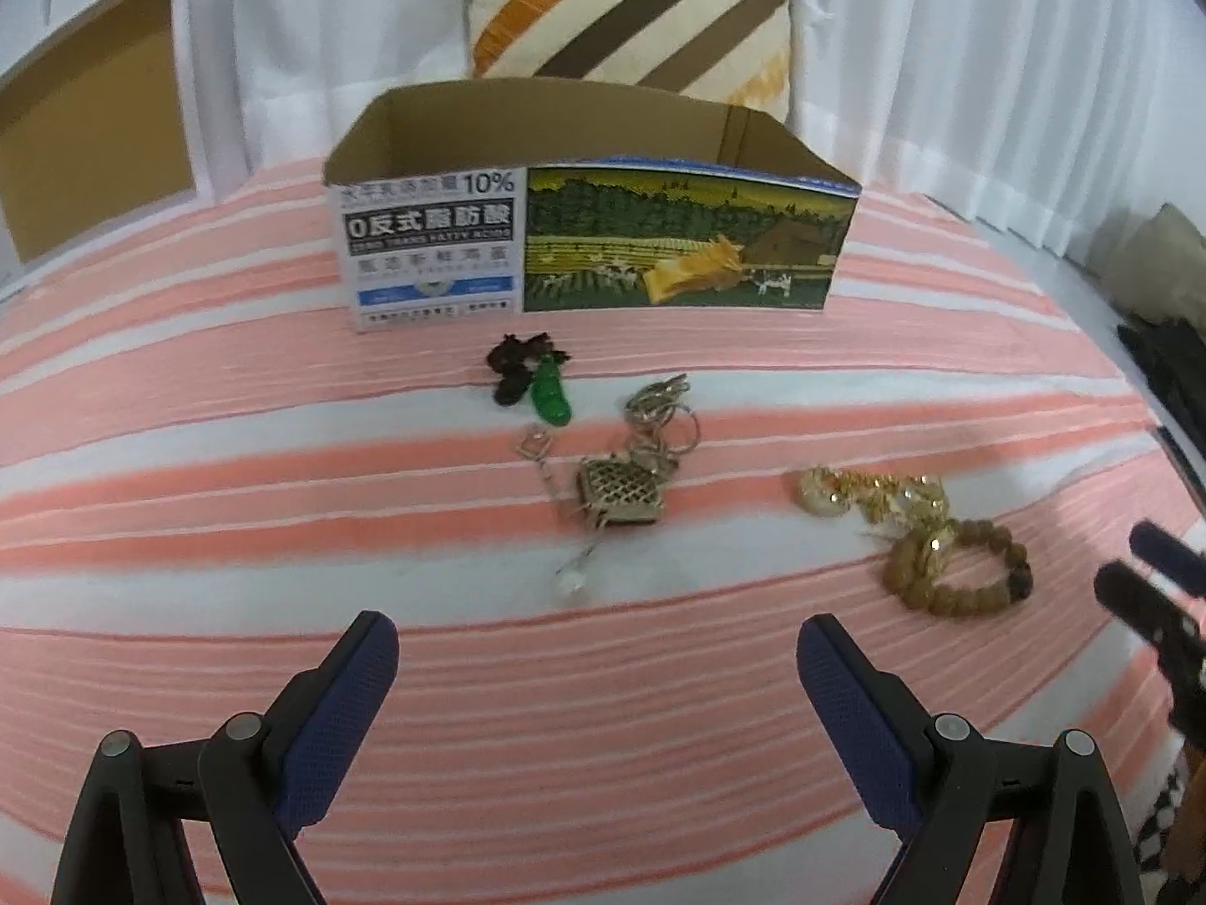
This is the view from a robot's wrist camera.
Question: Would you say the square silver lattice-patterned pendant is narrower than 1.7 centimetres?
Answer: No.

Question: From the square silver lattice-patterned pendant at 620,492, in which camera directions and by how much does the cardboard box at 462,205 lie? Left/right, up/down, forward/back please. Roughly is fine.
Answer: Left: 7 centimetres; up: 12 centimetres; forward: 3 centimetres.

